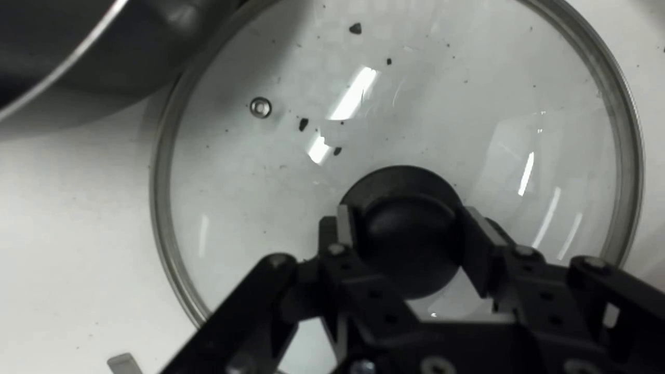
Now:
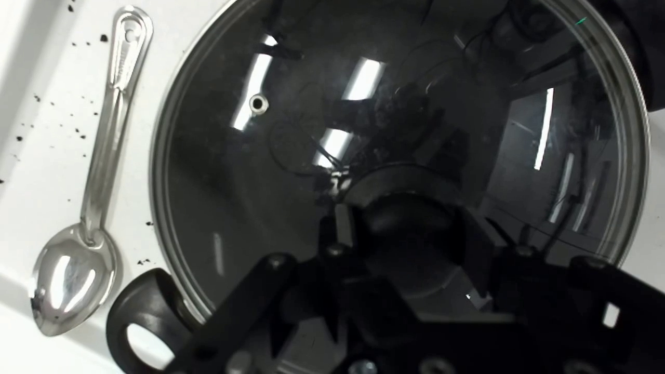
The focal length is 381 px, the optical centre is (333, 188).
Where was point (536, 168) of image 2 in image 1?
out of view
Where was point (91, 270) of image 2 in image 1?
out of view
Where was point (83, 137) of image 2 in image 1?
out of view
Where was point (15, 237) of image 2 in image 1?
out of view
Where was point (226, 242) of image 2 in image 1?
out of view
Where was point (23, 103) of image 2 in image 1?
out of view
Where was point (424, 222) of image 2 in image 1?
moved
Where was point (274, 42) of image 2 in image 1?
out of view
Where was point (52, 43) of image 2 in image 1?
out of view
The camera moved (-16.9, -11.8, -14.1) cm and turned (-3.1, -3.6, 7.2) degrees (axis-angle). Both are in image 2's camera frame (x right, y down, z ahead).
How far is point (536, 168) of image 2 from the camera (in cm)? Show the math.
Match in image 1: out of view, so can't triangulate
Depth by eye ≈ 20.7 cm
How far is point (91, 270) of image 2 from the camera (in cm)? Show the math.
Match in image 1: out of view, so can't triangulate
Depth by eye ≈ 32.8 cm
